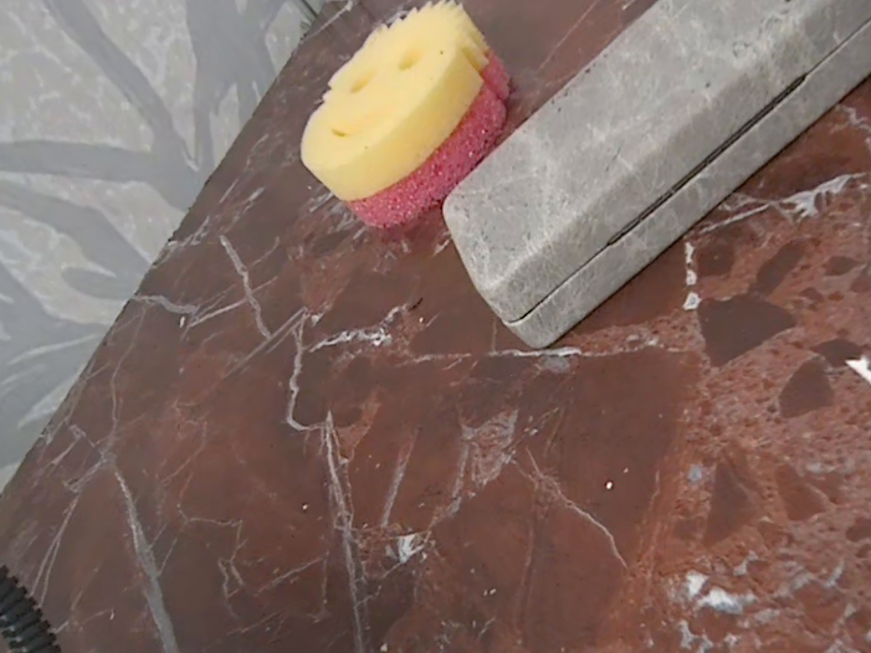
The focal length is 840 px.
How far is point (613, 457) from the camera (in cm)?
25.1
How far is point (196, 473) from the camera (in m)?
0.393
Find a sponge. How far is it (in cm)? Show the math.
Pixel: (414, 107)
Edges: (334, 193), (482, 39)
Apparent span = sqrt((482 - 334)^2 + (193 - 39)^2) = 214 px
True span ≈ 9.3 cm
Distance from the camera = focal length * true span / apparent span = 840 * 9.3 / 214 = 36.5 cm
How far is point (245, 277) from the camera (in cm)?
47.0
